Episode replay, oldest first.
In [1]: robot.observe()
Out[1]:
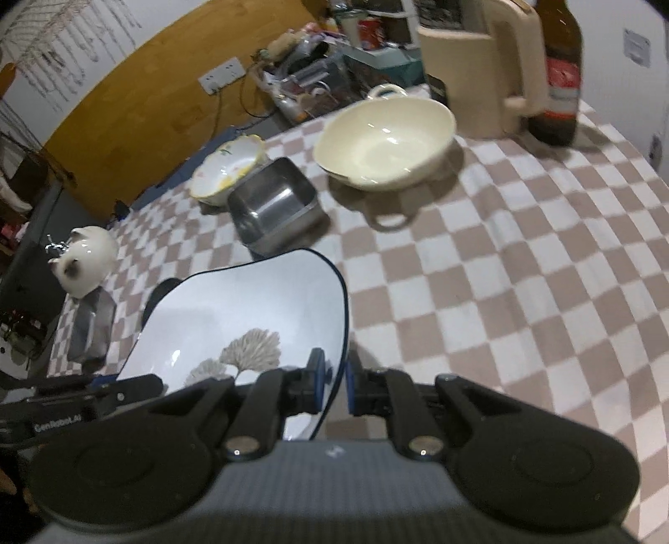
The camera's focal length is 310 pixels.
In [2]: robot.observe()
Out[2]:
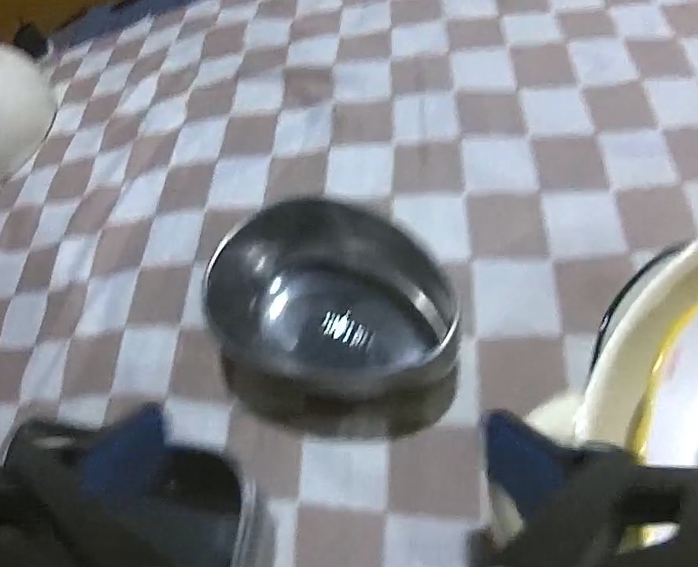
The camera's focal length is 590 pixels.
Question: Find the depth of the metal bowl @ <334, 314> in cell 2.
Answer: roughly 27.5 centimeters

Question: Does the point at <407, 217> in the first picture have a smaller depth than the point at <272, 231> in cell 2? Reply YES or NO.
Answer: NO

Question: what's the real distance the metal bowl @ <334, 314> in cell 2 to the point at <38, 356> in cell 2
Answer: roughly 19.1 centimeters

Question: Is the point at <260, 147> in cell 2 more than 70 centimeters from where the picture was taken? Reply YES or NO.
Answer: NO

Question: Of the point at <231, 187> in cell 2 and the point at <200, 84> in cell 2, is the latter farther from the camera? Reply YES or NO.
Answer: YES

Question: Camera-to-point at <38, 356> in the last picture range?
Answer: roughly 32.0 centimeters

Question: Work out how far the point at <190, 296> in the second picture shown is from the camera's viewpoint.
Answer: roughly 31.0 centimeters

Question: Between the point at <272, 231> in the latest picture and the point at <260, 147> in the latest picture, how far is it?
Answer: roughly 10.7 centimeters

